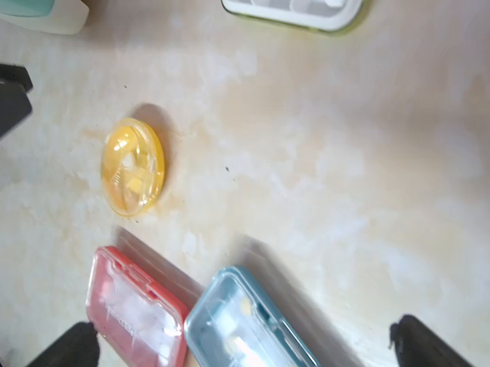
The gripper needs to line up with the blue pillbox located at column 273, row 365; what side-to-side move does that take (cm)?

About 1.3 cm right, I think.

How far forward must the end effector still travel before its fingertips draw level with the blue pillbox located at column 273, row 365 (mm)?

The blue pillbox located at column 273, row 365: 47 mm.

